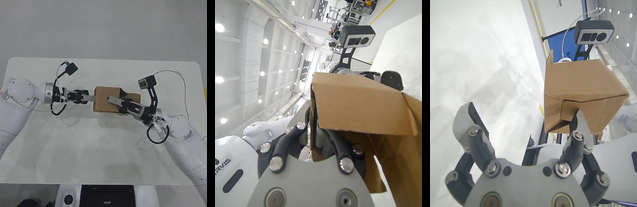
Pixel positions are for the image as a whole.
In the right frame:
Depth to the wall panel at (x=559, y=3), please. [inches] 80.1 inches
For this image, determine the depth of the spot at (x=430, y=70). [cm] 13.5 centimetres
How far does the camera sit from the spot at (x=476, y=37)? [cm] 21.6 centimetres
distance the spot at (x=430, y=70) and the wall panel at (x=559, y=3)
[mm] 3019 millimetres
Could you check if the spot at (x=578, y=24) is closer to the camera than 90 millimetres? no
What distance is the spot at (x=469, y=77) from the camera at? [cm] 20.0 centimetres
